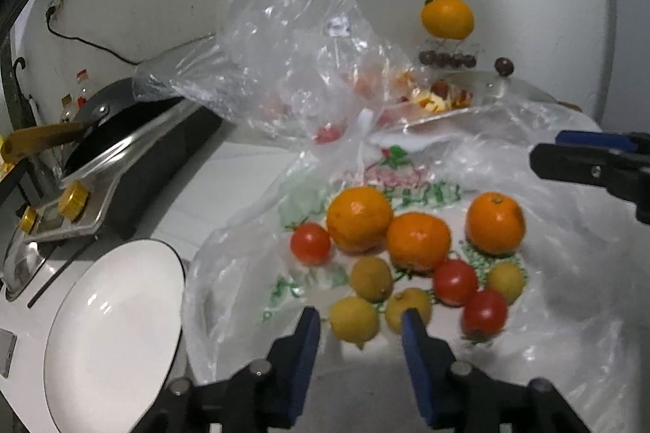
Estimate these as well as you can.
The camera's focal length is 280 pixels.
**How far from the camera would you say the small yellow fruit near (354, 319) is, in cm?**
13.6 cm

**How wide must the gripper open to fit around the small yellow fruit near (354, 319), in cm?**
2.7 cm

